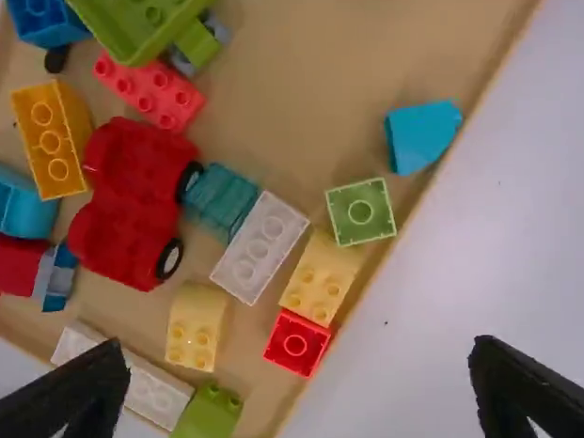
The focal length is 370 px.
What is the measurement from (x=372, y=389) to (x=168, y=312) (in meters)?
0.145

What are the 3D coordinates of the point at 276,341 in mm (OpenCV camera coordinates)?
(-9, 73, 216)

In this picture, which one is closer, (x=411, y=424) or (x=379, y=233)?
(x=379, y=233)

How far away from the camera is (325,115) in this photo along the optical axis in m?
0.211

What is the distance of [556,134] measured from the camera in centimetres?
19.6

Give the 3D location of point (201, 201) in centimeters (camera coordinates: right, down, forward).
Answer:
(-5.2, -1.0, 21.3)

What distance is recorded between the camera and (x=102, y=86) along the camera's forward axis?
22.9 centimetres

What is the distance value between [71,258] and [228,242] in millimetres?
109

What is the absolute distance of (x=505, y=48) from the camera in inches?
7.54

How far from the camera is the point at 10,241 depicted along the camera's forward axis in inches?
9.21

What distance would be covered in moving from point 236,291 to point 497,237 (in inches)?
6.21

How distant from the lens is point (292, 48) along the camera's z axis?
0.208 m

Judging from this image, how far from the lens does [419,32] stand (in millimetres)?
197

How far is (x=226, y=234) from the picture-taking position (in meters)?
0.218

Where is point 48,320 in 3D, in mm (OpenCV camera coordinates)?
(-175, 73, 263)

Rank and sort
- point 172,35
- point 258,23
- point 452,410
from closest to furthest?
point 172,35, point 258,23, point 452,410

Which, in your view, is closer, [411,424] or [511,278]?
[511,278]

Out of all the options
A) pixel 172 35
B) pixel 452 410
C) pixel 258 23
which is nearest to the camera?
pixel 172 35

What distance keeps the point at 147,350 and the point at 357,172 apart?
18.8 centimetres

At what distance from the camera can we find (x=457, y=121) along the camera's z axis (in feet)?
0.571

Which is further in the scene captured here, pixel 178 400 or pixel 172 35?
pixel 178 400

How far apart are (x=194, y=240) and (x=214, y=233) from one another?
0.066 ft

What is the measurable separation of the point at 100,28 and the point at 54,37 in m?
0.051
